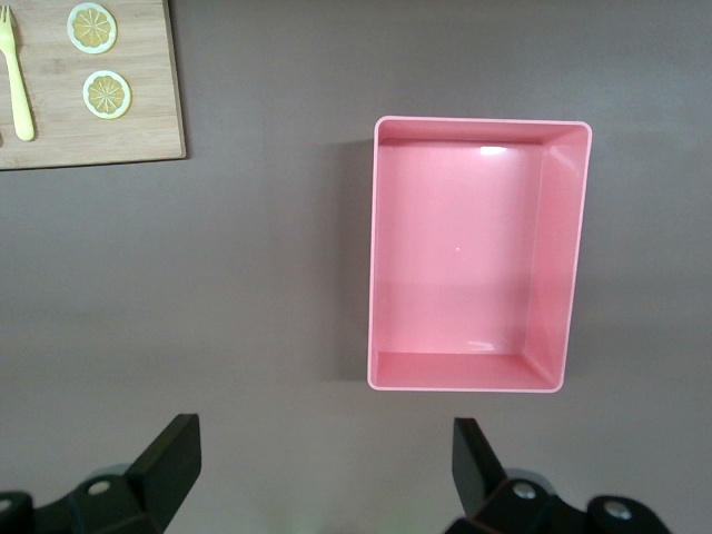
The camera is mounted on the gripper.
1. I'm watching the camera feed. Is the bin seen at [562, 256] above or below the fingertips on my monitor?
above
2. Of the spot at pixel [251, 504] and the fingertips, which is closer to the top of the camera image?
the fingertips
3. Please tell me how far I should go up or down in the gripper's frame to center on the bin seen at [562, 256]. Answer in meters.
up 0.033
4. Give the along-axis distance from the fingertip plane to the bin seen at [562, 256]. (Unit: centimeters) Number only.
36.3
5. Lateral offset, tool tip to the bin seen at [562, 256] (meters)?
right 0.262
